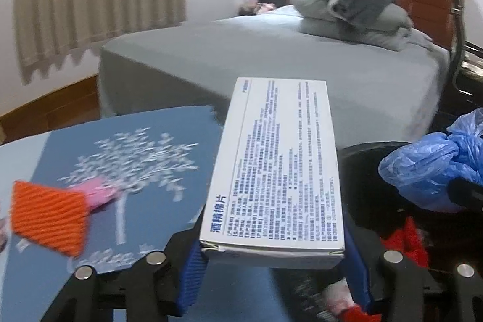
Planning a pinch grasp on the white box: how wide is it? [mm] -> approx. 53 millimeters
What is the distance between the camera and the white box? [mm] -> approx. 110 millimeters
